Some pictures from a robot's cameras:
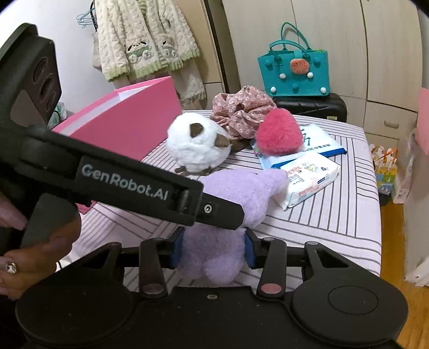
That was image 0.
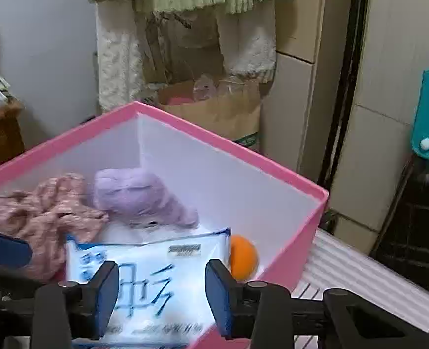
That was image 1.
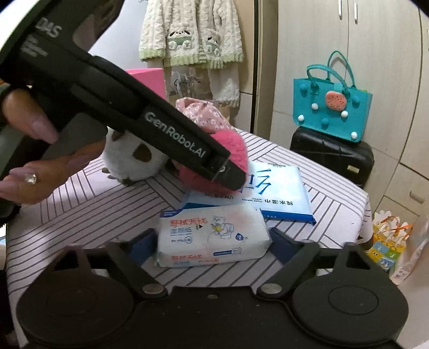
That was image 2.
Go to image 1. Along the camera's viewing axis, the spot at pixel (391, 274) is 32.1 centimeters out.
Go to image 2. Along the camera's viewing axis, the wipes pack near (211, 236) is 13.5 centimeters out.
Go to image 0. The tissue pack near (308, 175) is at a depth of 18.8 centimeters.
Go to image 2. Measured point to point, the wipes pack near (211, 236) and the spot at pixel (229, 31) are 110.2 centimeters apart.
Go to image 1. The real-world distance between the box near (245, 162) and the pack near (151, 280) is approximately 11.2 centimeters.
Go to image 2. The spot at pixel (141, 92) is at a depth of 6.5 centimeters.
